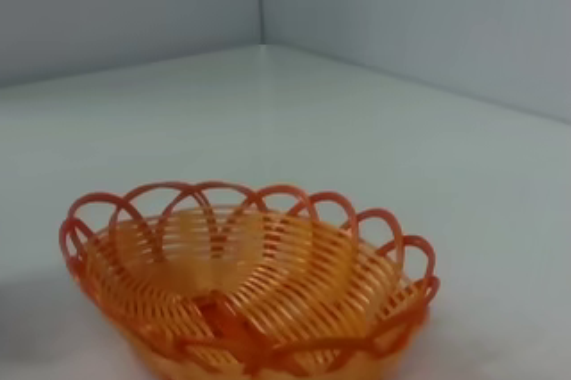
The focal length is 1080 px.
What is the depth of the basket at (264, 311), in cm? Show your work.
True span ≈ 12.5 cm
Edges: (89, 296), (426, 314)
Span in pixels = √((426 − 89)² + (314 − 296)²) = 337 px
Depth = focal length × true span / span in pixels = 1080 × 12.5 / 337 = 40.1 cm
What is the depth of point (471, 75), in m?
0.778
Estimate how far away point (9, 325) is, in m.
0.464
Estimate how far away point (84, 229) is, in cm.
45.2
